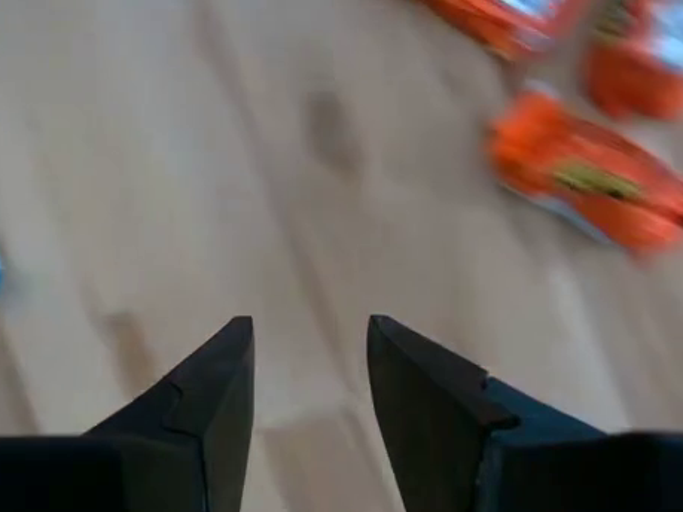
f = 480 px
**Question:** Is moving left what the orange-red bars at (598, 171) must do to come in line with the stationary gripper? Return a boolean.
**Answer:** true

**Question:** If the gripper moves 0.038 m forward, will its fingertips undershoot the orange-red bars at (598, 171)? Return a boolean.
**Answer:** true

